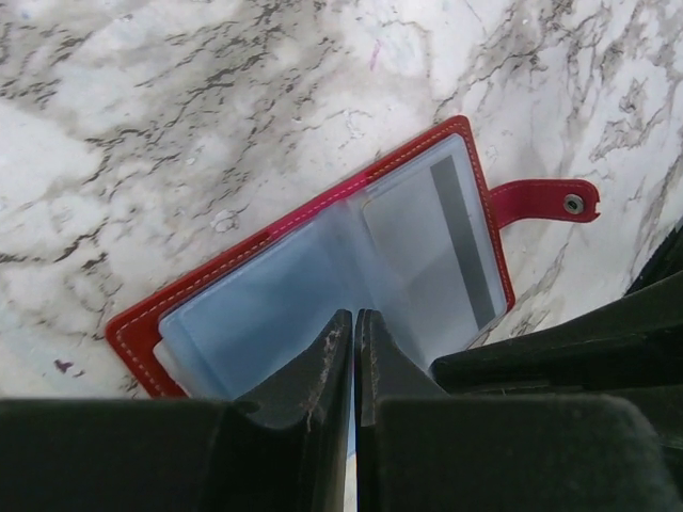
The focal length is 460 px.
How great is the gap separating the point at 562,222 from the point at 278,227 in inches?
6.96

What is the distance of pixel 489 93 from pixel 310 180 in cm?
9.9

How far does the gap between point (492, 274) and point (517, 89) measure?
0.09 metres

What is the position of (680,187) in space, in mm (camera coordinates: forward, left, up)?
(331, -260, 53)

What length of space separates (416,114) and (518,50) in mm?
70

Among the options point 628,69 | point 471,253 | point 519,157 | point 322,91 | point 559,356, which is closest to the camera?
point 559,356

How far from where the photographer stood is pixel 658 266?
329 millimetres

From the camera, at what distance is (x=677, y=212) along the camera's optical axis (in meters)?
0.34

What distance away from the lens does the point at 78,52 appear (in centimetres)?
12.6

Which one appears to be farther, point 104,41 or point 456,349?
point 456,349

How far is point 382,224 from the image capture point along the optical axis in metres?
0.18

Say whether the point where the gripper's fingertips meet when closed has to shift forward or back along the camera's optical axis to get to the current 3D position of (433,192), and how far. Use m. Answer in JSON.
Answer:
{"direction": "forward", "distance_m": 0.041}

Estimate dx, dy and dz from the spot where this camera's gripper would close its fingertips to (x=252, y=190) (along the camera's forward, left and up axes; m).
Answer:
(0.007, 0.035, 0.042)

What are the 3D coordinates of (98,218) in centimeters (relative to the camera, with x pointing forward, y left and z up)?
(13.5, 6.7, 1.1)

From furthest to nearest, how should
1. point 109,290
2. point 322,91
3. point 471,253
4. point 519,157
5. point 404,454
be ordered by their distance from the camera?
1. point 519,157
2. point 471,253
3. point 322,91
4. point 109,290
5. point 404,454

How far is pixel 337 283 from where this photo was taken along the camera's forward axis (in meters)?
0.17

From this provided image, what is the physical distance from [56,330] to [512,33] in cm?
21.3

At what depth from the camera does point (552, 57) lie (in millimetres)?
225

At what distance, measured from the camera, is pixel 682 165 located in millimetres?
326

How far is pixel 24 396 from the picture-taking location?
137 mm

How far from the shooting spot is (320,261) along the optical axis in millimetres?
166

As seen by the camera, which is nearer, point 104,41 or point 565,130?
point 104,41

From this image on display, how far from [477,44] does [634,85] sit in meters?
0.14

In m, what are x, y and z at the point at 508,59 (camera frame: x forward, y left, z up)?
(0.208, -0.078, 0.091)

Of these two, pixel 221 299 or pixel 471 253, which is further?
pixel 471 253

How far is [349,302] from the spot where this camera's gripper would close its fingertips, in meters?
0.03

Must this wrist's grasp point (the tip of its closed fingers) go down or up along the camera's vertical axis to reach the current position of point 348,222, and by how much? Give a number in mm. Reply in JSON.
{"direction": "up", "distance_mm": 33}
